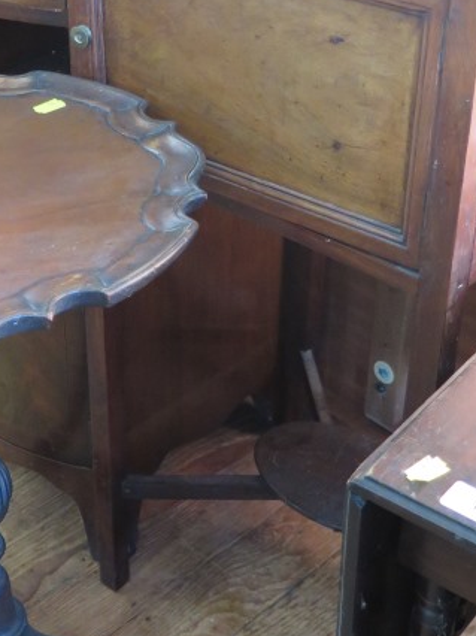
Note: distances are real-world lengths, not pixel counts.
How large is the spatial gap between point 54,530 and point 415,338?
2.65 feet

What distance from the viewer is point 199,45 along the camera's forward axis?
1330 millimetres

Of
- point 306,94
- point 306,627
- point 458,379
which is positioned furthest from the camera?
point 306,627

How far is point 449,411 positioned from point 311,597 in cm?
82

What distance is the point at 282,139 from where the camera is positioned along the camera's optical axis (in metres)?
1.31

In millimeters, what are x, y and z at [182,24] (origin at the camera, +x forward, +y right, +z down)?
(1332, -59, -314)

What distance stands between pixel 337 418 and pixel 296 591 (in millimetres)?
348

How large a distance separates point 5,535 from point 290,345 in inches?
20.8

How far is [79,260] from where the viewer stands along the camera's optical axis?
3.57 feet

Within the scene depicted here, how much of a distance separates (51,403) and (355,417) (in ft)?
1.74

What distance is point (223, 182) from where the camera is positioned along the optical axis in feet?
4.54

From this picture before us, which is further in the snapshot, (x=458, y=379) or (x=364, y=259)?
(x=364, y=259)

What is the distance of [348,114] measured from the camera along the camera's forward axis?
1235mm

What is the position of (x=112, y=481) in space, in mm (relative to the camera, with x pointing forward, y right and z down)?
(1711, -171, 222)

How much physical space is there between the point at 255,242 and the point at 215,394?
25 centimetres

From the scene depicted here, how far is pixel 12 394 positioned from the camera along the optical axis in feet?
5.93

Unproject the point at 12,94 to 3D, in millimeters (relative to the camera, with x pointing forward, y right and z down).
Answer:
(1406, -256, -254)

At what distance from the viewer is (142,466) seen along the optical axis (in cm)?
185

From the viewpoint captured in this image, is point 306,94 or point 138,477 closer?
point 306,94

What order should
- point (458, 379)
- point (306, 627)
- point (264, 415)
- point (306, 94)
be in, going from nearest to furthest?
point (458, 379) → point (306, 94) → point (306, 627) → point (264, 415)

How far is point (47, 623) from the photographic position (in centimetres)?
172

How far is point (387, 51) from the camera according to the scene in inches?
45.9

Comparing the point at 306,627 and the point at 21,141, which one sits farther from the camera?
the point at 306,627
